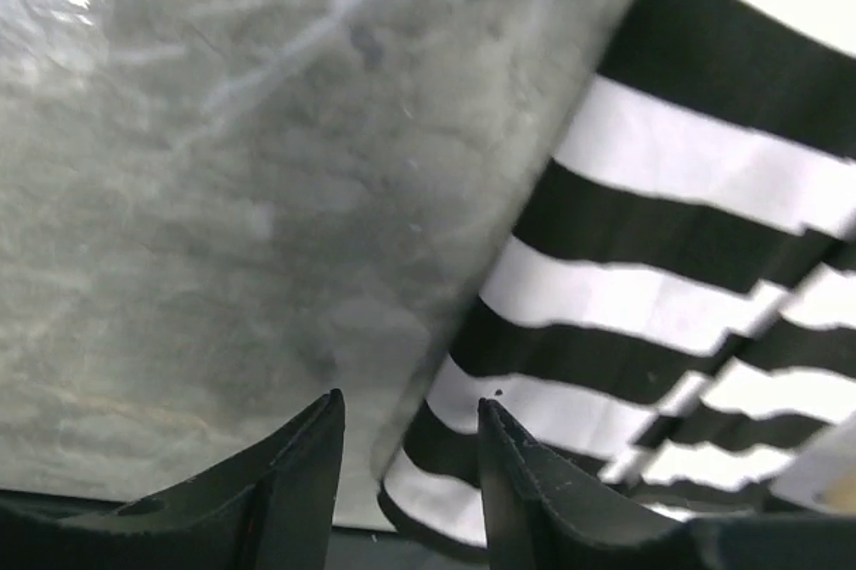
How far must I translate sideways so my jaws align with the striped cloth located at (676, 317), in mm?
right: 72 millimetres
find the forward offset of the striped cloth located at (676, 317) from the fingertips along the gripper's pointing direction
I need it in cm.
1.9 centimetres
